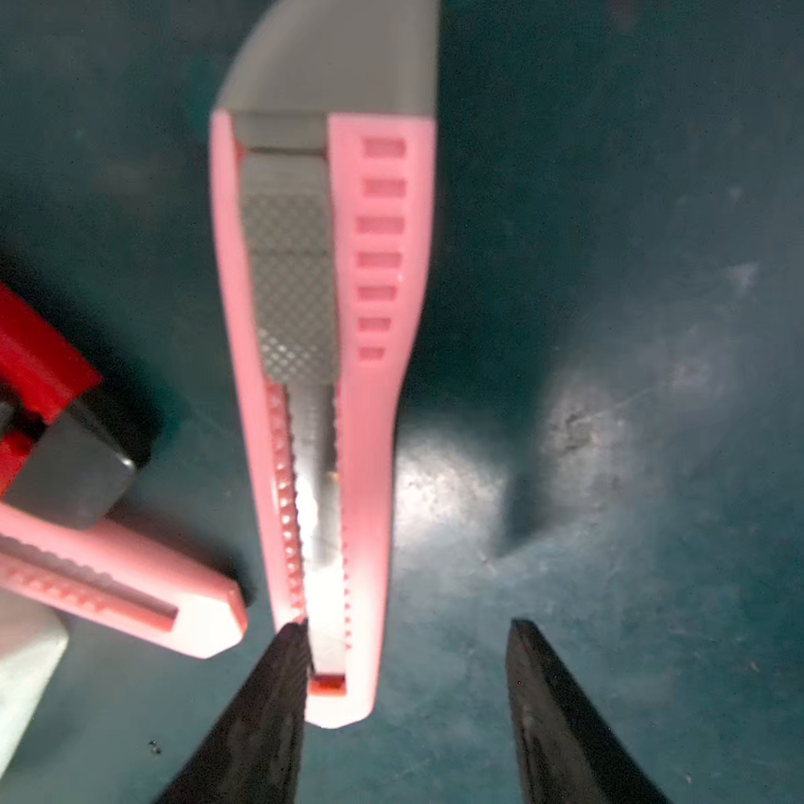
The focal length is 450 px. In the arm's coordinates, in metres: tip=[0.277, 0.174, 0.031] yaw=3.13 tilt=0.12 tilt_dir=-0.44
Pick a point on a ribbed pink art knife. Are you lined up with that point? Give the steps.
Ribbed pink art knife: at (374, 278)
Going straight down, the gripper lands at: (405, 571)
Error right in the picture ~ -0.004 m
Error up in the picture ~ 0.071 m
Picture right, in the arm's axes = (cos(yaw), sin(yaw)) = (cos(3.13), sin(3.13)) = (-1.000, 0.012)
Picture up, in the arm's axes = (-sin(yaw), cos(yaw)) = (-0.012, -1.000)
Move = error right * picture right + error up * picture up = -0.004 * (-1.000, 0.012) + 0.071 * (-0.012, -1.000) = (0.003, -0.071) m
New position = tip + move = (0.277, 0.174) + (0.003, -0.071) = (0.280, 0.103) m
Length of the move = sqrt(0.003**2 + (-0.071)**2) = 0.071 m
Lined up (within 0.02 m)? 0.071 >= 0.02, so no
